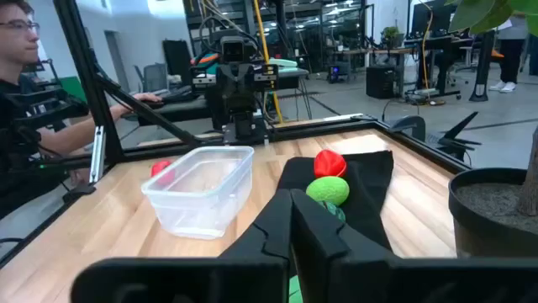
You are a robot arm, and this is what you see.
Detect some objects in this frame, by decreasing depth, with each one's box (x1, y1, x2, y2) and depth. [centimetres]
1. black computer tower: [367, 66, 396, 99], 447.9 cm
2. green potted plant: [381, 26, 400, 49], 435.4 cm
3. gray office chair: [144, 63, 168, 92], 368.2 cm
4. black cloth: [277, 152, 393, 251], 49.2 cm
5. red ball: [314, 150, 347, 178], 48.2 cm
6. green textured ball: [306, 176, 350, 206], 40.6 cm
7. clear plastic container: [141, 146, 254, 239], 32.9 cm
8. green potted plant: [447, 0, 538, 257], 24.5 cm
9. black plant pot: [449, 168, 538, 257], 23.4 cm

